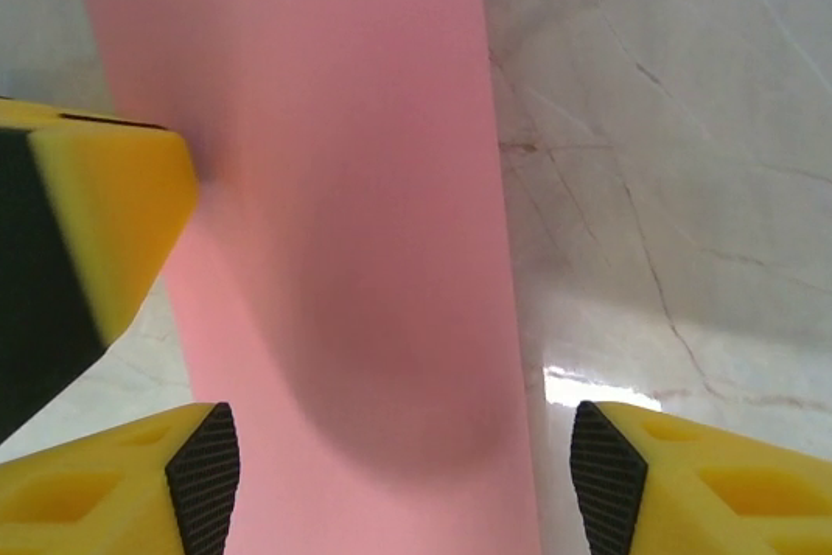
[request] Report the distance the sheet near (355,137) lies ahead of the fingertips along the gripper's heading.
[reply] Something like 4.6 centimetres.
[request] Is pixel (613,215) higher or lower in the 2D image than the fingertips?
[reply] Pixel (613,215) is higher in the 2D image.
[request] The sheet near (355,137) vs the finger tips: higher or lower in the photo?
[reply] In the photo, the sheet near (355,137) appears higher than the finger tips.
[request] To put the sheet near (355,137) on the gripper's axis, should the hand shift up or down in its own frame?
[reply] Go up.
